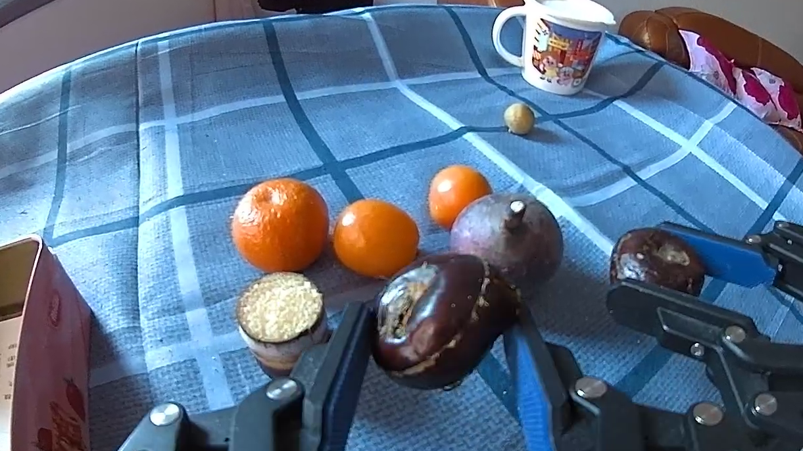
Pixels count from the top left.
Quick check: the dark brown fruit located at (x=442, y=310) wider than 2 cm? Write 1 for yes and 0 for no.
=> 1
How far is the small yellow fruit located at (x=519, y=117) away from the dark brown fruit located at (x=442, y=310)?
=> My estimate is 24.4 cm.
From where this photo was taken, how far away is the small yellow fruit located at (x=519, y=117)?
=> Somewhere near 31.1 cm.
